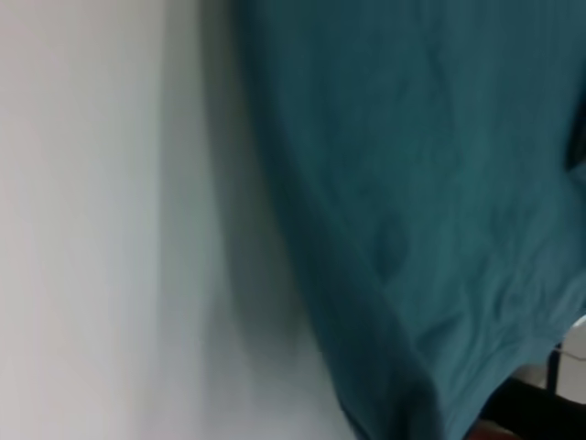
Say whether point [159, 285] sits closer to the lens than point [78, 52] does. Reply YES or NO.
NO.
How far is point [134, 83] from where the picture was taken? Report lengths in centimetres.
15.0 centimetres.
Camera-wise, point [81, 199] or point [175, 190], which is closer?
Point [81, 199].
At what distance from the camera does point [150, 198] appear? Report lengths in centimetres.
15.8 centimetres.
